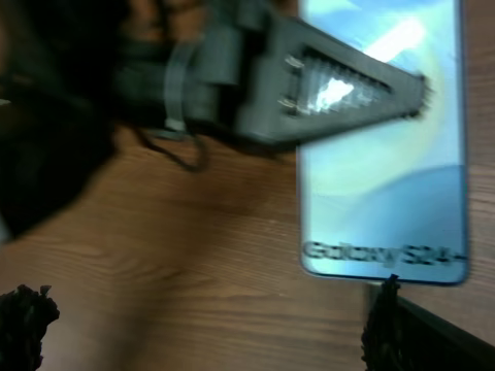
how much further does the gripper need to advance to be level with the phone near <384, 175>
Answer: The phone near <384, 175>: 8cm.
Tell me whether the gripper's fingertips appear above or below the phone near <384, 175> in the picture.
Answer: In the picture, the gripper's fingertips are below the phone near <384, 175>.
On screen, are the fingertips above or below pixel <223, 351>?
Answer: The fingertips appear above pixel <223, 351> in the shot.
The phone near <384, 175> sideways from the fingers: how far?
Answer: Maybe 9cm to the right.
